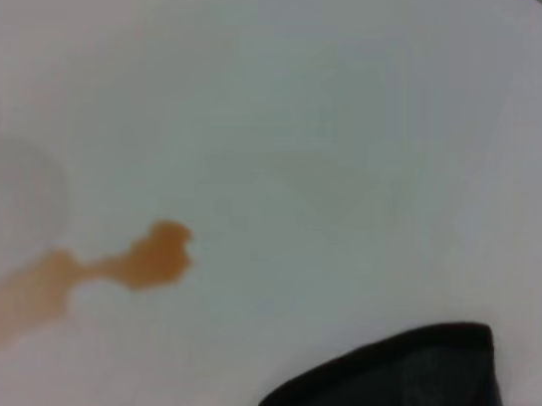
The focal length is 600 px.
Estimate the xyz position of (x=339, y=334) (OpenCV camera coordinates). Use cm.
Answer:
(2.8, 5.4, 24.8)

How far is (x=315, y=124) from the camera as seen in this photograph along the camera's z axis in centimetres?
29.9

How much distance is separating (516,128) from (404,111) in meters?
0.056

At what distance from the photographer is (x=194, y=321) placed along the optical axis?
0.811ft

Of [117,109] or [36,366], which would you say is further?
[117,109]

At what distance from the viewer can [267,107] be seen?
11.87 inches

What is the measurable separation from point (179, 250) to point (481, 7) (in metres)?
0.220

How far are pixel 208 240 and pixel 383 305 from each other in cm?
8.0

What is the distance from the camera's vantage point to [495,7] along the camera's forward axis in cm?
34.2

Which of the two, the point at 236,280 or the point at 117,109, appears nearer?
the point at 236,280

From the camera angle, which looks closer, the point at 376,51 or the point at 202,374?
the point at 202,374

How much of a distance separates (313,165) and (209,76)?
7.3cm

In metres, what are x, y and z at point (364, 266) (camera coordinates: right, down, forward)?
(0.041, 0.028, 0.264)

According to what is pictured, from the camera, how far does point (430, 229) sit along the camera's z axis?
27.4cm

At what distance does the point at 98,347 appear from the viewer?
9.46 inches

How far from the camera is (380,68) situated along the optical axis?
31.8cm

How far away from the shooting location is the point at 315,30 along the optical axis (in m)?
0.328

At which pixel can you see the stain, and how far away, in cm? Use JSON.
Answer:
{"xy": [90, 275], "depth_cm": 25.4}
